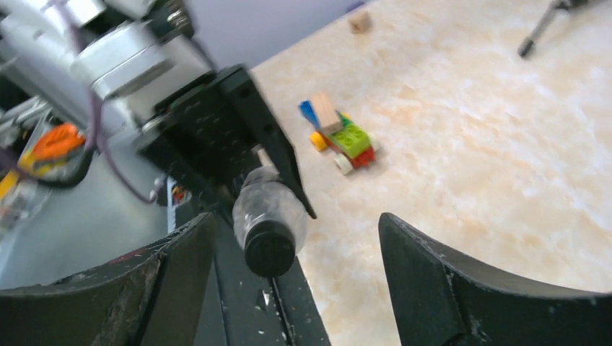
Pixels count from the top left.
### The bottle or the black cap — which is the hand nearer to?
The black cap.

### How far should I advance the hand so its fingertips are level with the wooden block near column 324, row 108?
9.6 inches.

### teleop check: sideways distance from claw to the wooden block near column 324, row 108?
1.1 inches to the right.

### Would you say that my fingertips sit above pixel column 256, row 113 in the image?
No.

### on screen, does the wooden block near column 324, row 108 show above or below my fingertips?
Above.

